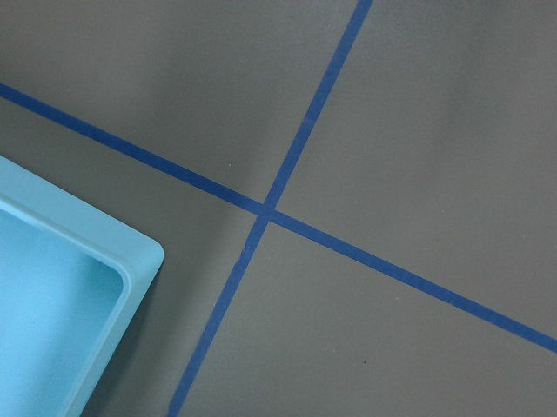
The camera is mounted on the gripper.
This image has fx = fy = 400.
Question: What distance separates the point at (157, 255) from the camera? Use centimeters.
Answer: 30.4

Question: depth of the point at (474, 139)
Use centimeters.
Answer: 32.1

Question: what depth is the point at (357, 18) at
Use centimeters.
Answer: 31.7

Question: For this image, is the point at (412, 44) less than 49cm away from the camera?
Answer: yes

Question: Would you say the point at (441, 130) sits under 10cm away from the camera?
Answer: no

Question: Please tell me the depth of the point at (497, 362) as seen from the camera. Use centimeters.
Answer: 33.2

Question: Give me the direct distance from the point at (412, 44) to the point at (357, 18). Use centimeters.
Answer: 4.9

Question: Is the point at (21, 294) in excess of 57cm from the lens?
Answer: no

